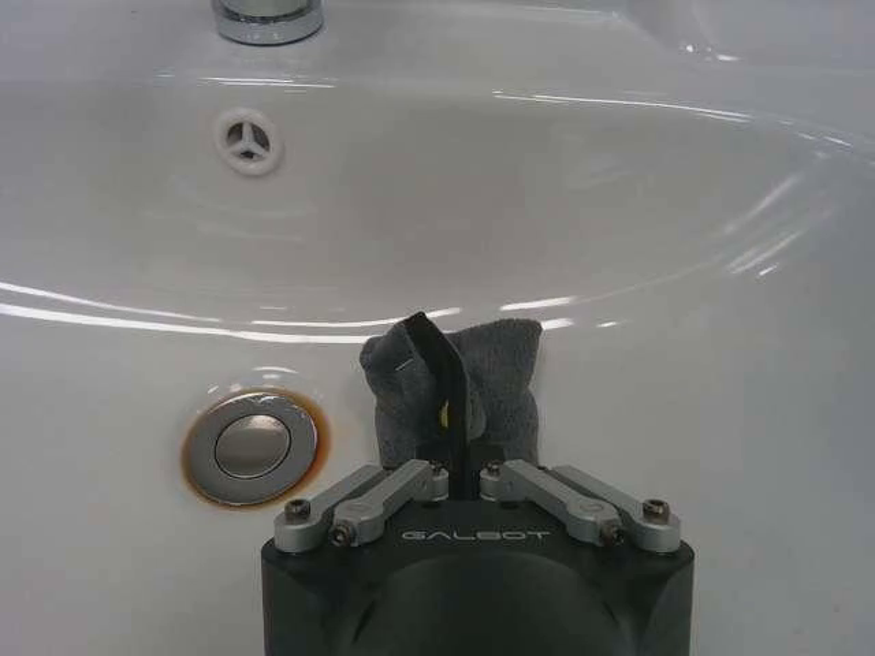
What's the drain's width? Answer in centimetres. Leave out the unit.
6
